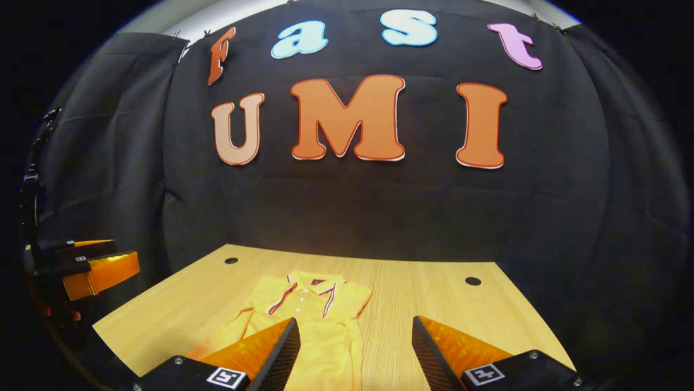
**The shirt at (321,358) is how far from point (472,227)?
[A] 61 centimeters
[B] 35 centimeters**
A

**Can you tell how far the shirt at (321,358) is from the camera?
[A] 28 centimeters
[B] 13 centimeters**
A

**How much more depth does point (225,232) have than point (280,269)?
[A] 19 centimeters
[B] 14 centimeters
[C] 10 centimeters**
A

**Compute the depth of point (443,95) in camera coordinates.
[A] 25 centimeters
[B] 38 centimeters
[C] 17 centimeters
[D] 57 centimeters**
D

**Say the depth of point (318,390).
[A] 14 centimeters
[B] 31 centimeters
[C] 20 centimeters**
C

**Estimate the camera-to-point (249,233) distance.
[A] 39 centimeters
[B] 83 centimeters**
B

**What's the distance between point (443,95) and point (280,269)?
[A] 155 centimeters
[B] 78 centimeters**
B

